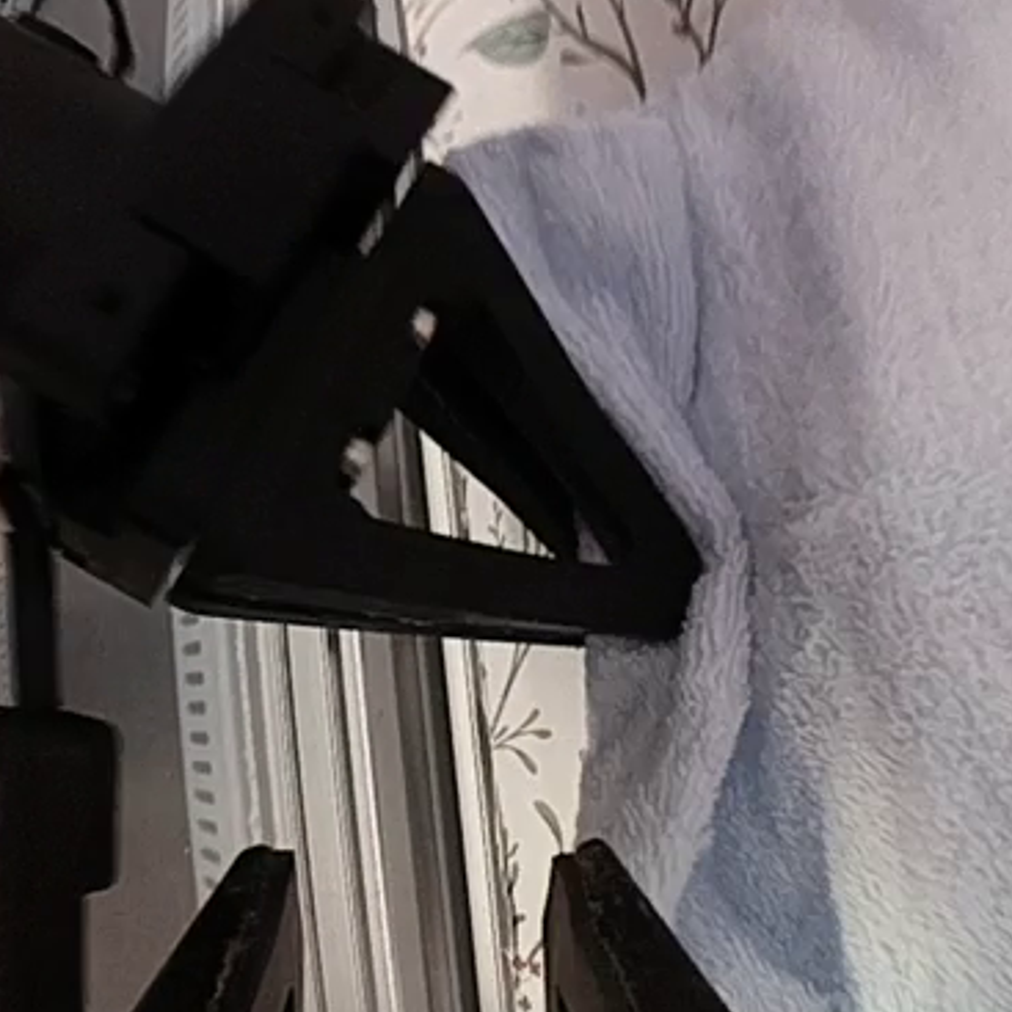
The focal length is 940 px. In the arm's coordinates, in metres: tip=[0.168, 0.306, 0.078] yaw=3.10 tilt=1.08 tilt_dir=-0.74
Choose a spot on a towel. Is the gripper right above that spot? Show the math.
Towel: at (922, 290)
Spot straight below the gripper: (782, 769)
Gap right in the picture: about 0.026 m
Gap up in the picture: about 0.071 m
Picture right, in the arm's axes = (cos(yaw), sin(yaw)) = (cos(3.10), sin(3.10)) = (-0.999, 0.042)
Picture up, in the arm's axes = (-sin(yaw), cos(yaw)) = (-0.042, -0.999)
Move = gap right * picture right + gap up * picture up = 0.026 * (-0.999, 0.042) + 0.071 * (-0.042, -0.999) = (-0.029, -0.070) m
New position = tip + move = (0.168, 0.306) + (-0.029, -0.070) = (0.139, 0.236) m
Distance to move = sqrt((-0.029)^2 + (-0.070)^2) = 0.076 m
Lined up (within 0.02 m)? 0.076 >= 0.02, so no
